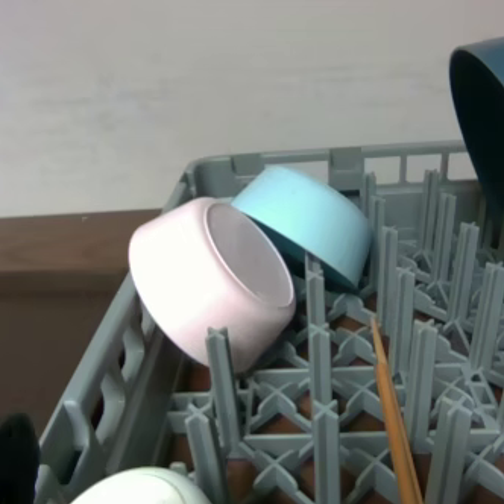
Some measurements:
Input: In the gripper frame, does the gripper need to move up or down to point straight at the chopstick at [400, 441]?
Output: down
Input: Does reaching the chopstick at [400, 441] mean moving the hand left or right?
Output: right
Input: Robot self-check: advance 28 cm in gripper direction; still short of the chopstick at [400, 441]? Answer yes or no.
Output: no
